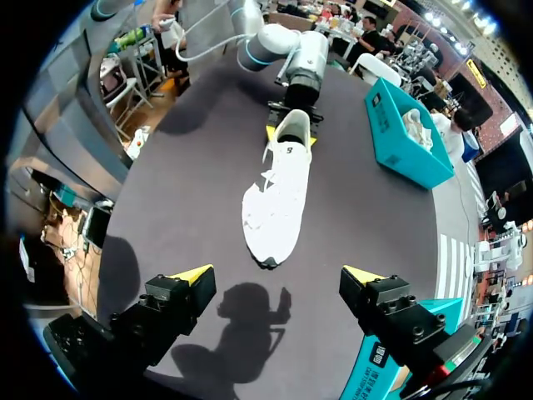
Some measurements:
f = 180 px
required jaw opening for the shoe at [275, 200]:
9.5 centimeters
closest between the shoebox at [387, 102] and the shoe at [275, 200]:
the shoe
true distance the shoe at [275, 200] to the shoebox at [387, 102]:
51.4 centimeters
